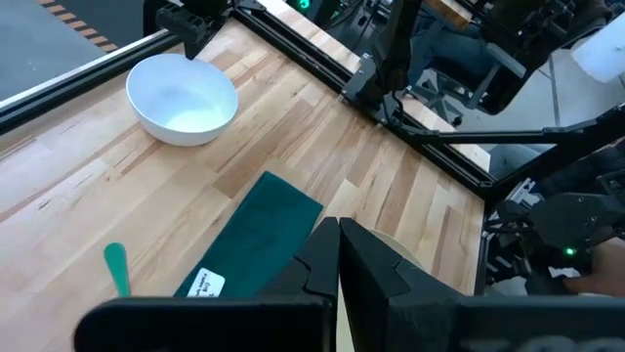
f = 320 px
How far back from the lens is the white bowl at pixel <184, 96>, in centimeters? Reply in plain English. Answer: Looks like 54.5 centimetres.
Give the depth of the surface at <197, 45> relative to the camera. Answer in centimeters. Reply in plain English. Answer: The depth is 45.3 centimetres.
Work out how far the surface at <173, 158> is from the camera's viewpoint. Answer in centimeters. Reply in plain English. Answer: About 48.0 centimetres.
Who is nearer to the camera, the surface at <375, 175> or the surface at <18, 227>? Reply in plain English. Answer: The surface at <18, 227> is the nearer one.
Measure the straight-line distance from the surface at <197, 45> to the white bowl at pixel <184, 96>. Answer in centimeters. Reply in plain English. Answer: Looks like 11.9 centimetres.
depth check: the surface at <395, 152> beyond the surface at <39, 21>? (yes/no) Answer: No.
depth from camera for the surface at <299, 67>
Answer in centimeters. Reply in plain English. Answer: Around 72.1 centimetres.
